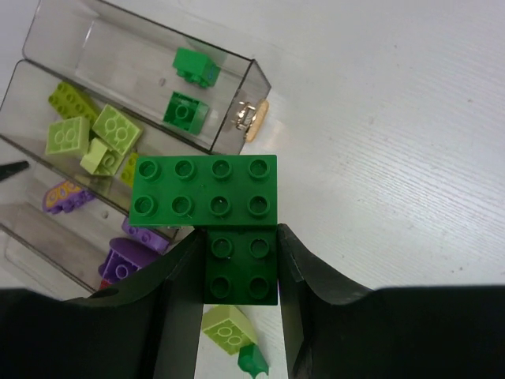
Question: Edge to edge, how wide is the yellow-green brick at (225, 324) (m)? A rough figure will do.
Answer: 0.05 meters.

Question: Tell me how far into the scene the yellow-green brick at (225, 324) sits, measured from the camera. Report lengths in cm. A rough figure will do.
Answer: 28 centimeters.

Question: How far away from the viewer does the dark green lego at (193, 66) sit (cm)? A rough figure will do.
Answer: 28 centimeters.

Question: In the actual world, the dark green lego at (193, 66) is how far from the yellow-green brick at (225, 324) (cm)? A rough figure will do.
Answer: 23 centimeters.

